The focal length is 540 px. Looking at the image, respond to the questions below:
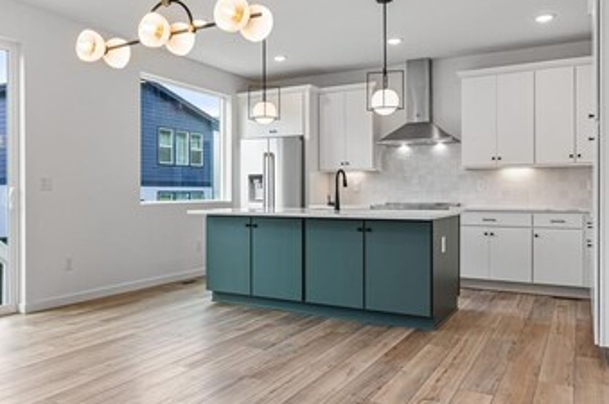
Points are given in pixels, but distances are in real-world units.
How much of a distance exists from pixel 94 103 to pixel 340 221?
2757mm

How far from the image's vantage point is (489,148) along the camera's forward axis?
6.22 metres

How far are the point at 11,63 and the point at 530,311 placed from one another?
5114 millimetres

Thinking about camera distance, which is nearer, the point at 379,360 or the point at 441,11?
the point at 379,360

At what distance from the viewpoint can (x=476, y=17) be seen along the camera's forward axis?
17.3 feet

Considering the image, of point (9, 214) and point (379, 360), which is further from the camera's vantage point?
point (9, 214)

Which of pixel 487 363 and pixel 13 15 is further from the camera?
pixel 13 15

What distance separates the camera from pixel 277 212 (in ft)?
15.5

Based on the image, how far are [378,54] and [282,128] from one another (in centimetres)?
154

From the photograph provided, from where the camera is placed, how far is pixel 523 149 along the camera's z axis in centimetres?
605

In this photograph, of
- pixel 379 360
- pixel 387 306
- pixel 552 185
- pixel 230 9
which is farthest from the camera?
pixel 552 185

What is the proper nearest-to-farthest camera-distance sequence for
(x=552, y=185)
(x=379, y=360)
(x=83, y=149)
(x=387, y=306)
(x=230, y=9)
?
(x=230, y=9), (x=379, y=360), (x=387, y=306), (x=83, y=149), (x=552, y=185)

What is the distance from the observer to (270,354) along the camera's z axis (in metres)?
3.51

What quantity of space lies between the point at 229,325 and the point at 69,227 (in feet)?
6.31

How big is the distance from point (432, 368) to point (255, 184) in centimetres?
418

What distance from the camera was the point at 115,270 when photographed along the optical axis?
5.46 metres

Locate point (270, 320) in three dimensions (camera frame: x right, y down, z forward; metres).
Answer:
(-0.30, 0.98, 4.44)

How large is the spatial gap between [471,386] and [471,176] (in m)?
3.98

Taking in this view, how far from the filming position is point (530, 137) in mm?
6009

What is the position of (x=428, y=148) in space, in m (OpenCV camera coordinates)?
(1.51, -0.67, 6.89)

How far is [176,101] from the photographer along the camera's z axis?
6.58 metres

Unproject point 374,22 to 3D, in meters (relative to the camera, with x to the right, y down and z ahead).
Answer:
(0.66, -1.76, 5.35)

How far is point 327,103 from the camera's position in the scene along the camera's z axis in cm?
721
